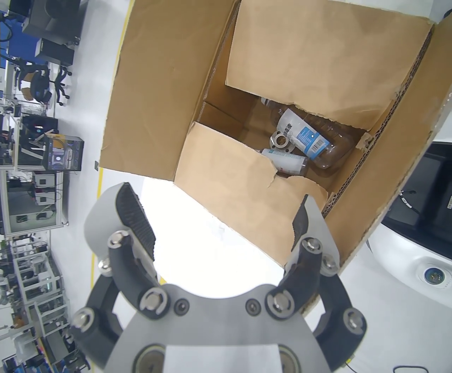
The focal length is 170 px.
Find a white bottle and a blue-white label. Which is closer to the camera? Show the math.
White bottle: at (287, 163), depth ~ 32.6 cm
Blue-white label: at (300, 134), depth ~ 28.8 cm
Compare the depths: 28.8 < 32.6
Answer: blue-white label
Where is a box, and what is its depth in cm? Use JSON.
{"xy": [174, 52], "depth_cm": 23.8}
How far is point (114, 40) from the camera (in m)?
1.782
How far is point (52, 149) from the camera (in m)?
2.092
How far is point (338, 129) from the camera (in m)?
0.268
